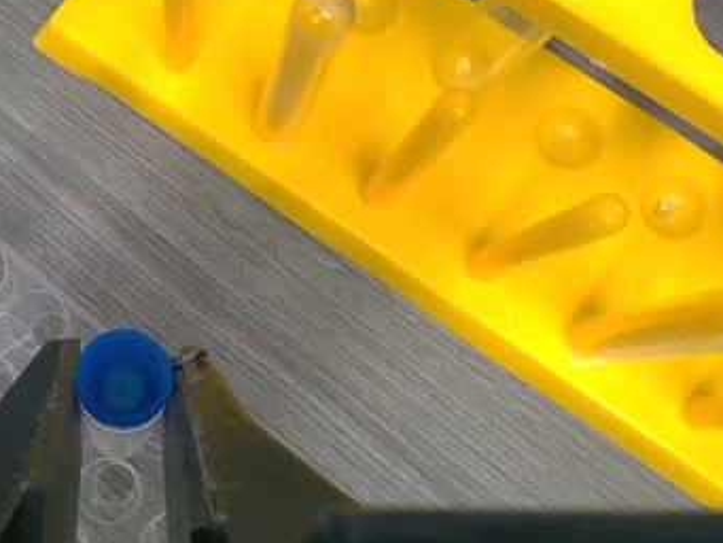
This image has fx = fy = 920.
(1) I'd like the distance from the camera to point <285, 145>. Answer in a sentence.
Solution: From where the picture was taken, point <285, 145> is about 23.8 cm away.
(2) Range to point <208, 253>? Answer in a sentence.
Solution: The distance between the camera and point <208, 253> comes out to 24.8 cm.
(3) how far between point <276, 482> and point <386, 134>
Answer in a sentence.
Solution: Point <276, 482> and point <386, 134> sit about 16.8 cm from each other.
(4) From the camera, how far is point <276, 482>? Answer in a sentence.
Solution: In this image, the depth of point <276, 482> is roughly 9.0 cm.
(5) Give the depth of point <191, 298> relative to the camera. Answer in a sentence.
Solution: Point <191, 298> lies at roughly 24.5 cm from the camera.
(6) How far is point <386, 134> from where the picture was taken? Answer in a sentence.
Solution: Relative to the camera, point <386, 134> sits at a depth of 24.8 cm.
